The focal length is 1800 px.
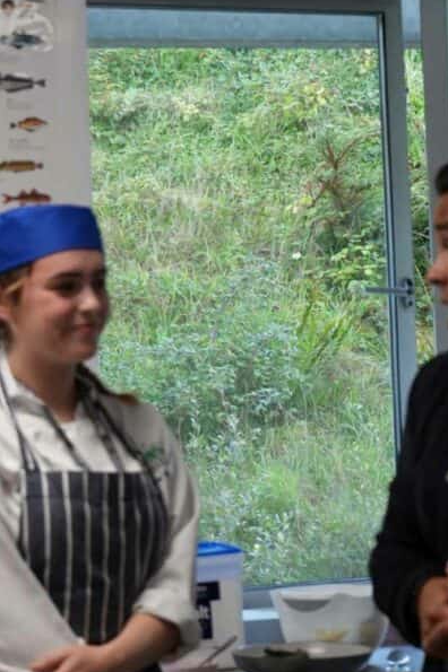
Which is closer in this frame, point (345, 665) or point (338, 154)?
point (345, 665)

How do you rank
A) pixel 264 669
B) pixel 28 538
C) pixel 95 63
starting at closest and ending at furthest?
pixel 28 538 → pixel 264 669 → pixel 95 63

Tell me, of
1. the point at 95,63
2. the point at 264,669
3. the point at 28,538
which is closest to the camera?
the point at 28,538

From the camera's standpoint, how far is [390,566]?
2.48m

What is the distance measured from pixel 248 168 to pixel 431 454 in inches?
63.2

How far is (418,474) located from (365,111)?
1.71 m

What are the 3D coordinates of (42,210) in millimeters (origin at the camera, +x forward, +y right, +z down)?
(2538, -256, -177)

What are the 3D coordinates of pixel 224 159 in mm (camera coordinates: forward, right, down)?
(3913, 1, -384)

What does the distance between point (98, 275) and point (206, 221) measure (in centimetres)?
134

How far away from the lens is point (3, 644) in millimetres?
2405

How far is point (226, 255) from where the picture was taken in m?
3.92

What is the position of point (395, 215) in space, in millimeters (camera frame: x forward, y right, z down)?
(4020, 383, -270)

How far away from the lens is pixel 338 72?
400 cm

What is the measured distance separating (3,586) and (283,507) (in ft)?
5.23

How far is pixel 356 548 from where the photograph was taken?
13.1 feet

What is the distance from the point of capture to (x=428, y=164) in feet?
13.1

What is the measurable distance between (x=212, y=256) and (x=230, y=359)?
23cm

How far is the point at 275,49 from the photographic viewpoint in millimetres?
3968

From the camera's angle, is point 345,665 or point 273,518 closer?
point 345,665

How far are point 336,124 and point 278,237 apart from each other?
29cm

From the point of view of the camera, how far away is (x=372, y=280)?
158 inches

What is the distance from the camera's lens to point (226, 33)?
395 centimetres

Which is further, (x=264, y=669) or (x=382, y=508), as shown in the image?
(x=382, y=508)
